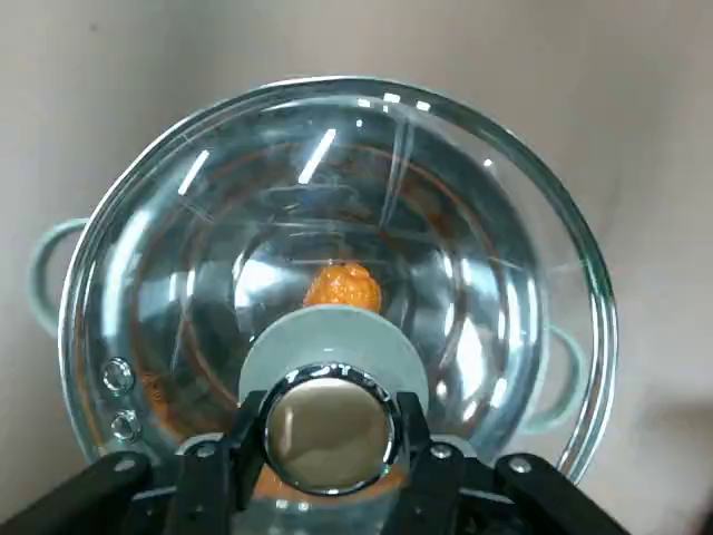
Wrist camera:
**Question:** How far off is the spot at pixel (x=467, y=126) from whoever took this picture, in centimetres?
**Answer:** 19.1 centimetres

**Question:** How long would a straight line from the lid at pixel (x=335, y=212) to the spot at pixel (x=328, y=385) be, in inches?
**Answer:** 5.0 inches

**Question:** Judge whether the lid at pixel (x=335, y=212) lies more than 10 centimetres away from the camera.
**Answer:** Yes

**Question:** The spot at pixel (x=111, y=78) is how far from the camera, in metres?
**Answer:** 0.319 metres

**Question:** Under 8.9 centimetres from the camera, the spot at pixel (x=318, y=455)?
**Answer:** No

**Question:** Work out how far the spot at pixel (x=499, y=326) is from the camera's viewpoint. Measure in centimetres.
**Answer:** 22.1 centimetres

